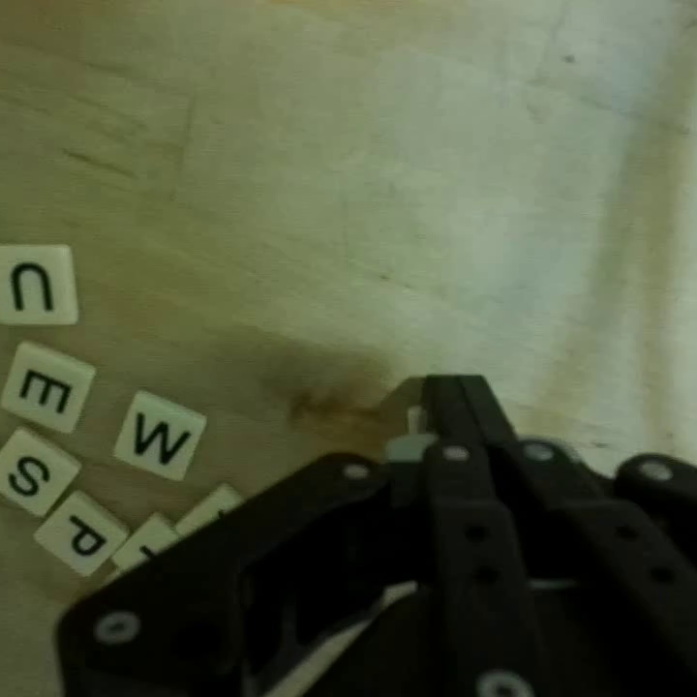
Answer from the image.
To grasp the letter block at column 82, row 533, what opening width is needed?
Close to 19 millimeters.
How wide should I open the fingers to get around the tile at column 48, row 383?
roughly 19 millimeters
